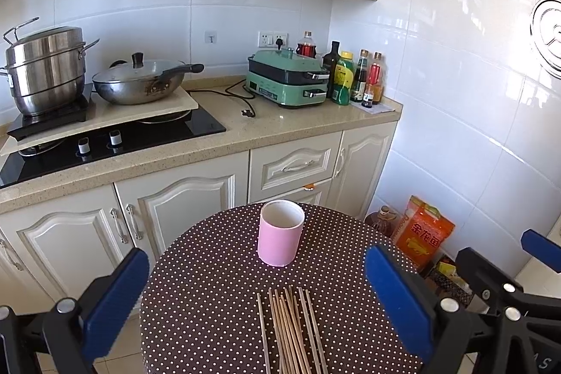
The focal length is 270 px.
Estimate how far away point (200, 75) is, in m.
1.150
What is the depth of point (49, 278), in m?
0.630
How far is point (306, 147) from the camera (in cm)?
90.5
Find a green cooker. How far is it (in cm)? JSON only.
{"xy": [288, 80], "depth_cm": 91.7}
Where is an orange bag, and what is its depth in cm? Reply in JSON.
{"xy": [426, 230], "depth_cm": 104.8}
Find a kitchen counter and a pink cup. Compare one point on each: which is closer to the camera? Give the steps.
Kitchen counter: pixel (168, 162), depth ≈ 65.6 cm
Pink cup: pixel (280, 239), depth ≈ 45.6 cm
Comparison: 45.6 < 65.6
Answer: pink cup
